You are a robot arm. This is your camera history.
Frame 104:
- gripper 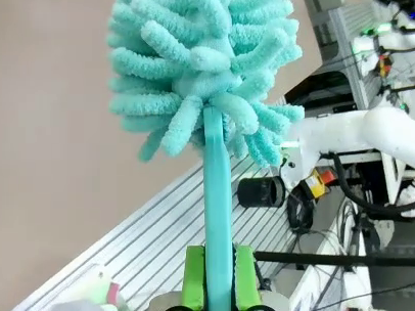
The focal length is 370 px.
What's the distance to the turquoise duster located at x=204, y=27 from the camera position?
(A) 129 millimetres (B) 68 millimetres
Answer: A
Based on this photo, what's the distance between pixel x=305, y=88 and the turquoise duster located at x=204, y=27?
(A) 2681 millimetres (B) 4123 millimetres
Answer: A
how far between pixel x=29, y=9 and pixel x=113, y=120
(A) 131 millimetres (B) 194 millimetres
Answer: B
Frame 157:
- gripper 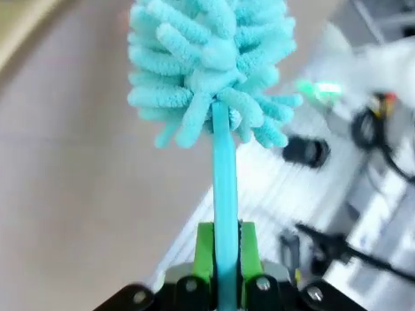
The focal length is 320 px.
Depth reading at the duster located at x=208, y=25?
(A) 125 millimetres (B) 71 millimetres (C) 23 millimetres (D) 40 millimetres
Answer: A
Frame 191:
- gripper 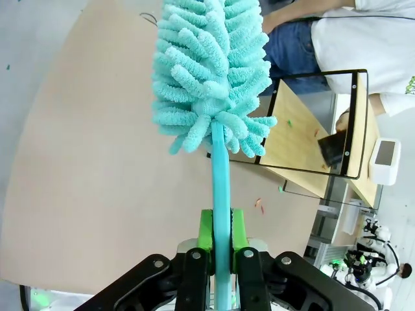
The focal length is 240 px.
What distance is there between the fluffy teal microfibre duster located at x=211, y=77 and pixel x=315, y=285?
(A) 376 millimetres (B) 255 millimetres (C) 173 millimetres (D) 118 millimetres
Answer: D
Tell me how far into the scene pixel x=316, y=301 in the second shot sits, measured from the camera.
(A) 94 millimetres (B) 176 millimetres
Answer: A
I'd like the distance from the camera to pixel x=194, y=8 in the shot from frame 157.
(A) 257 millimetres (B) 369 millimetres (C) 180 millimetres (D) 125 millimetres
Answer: D
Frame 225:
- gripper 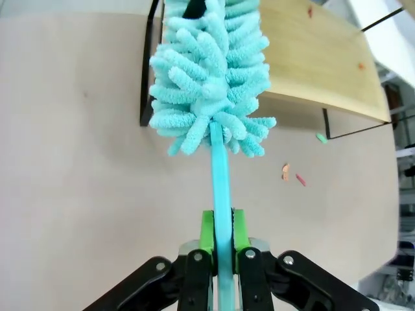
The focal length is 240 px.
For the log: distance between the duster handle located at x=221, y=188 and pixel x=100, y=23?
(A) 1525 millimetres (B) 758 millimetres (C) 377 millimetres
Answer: C
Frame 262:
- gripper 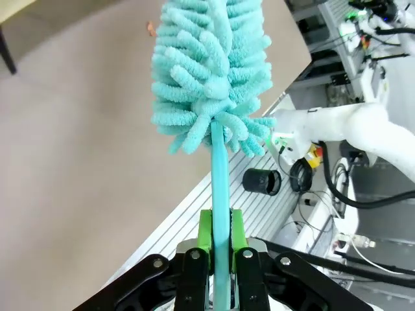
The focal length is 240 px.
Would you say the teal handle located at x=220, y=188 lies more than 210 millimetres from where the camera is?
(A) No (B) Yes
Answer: A
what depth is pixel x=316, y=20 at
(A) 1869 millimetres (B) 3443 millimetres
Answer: A
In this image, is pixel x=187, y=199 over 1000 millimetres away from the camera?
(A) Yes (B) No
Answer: B
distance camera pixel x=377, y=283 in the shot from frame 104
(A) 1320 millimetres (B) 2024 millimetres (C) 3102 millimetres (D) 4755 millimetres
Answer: C
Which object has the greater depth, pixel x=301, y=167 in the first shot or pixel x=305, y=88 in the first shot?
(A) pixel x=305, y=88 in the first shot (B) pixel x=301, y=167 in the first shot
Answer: A
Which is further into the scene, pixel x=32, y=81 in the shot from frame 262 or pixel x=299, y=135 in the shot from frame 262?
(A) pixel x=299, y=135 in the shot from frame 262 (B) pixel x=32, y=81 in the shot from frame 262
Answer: A
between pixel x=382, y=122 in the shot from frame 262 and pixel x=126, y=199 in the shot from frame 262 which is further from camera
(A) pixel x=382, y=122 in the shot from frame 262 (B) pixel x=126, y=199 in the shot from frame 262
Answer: A
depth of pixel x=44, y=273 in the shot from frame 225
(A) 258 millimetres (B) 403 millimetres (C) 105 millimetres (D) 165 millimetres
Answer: A
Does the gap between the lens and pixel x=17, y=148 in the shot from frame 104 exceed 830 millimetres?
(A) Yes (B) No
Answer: B
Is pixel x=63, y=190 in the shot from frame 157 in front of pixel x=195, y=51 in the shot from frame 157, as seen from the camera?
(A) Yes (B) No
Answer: B
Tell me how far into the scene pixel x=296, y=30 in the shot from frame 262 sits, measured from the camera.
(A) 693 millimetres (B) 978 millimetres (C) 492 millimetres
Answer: A
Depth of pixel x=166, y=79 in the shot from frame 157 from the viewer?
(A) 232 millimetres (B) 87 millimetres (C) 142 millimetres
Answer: C
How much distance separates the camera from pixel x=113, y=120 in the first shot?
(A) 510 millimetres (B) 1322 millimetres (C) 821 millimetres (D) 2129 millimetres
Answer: A
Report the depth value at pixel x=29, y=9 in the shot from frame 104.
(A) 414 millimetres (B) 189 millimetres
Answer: A
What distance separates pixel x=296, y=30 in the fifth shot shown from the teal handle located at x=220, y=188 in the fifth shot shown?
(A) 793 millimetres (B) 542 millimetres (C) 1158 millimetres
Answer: A
